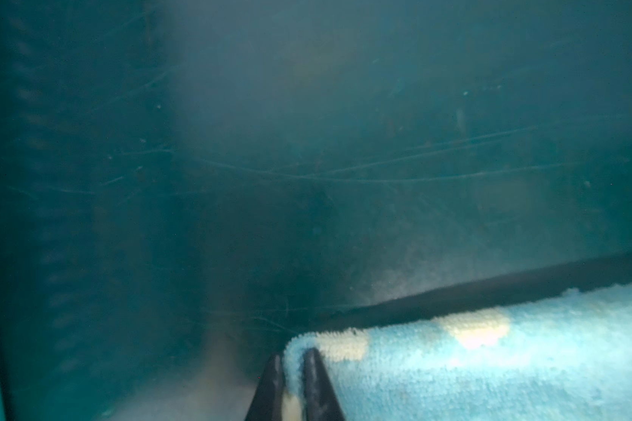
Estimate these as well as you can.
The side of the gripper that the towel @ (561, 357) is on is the right.
